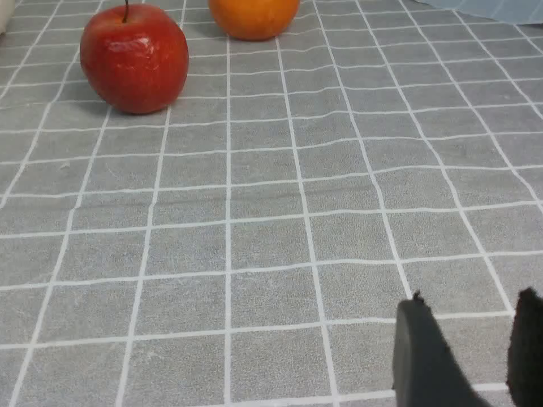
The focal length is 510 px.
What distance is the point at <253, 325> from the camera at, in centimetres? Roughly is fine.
Roughly 26 centimetres
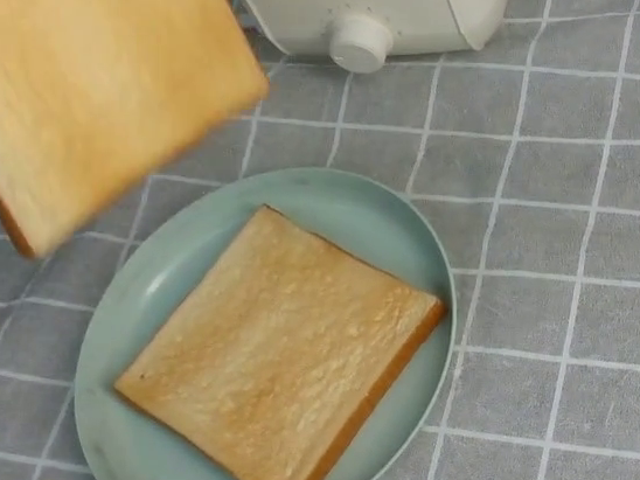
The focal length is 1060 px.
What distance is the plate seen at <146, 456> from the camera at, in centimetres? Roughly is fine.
Roughly 51 centimetres
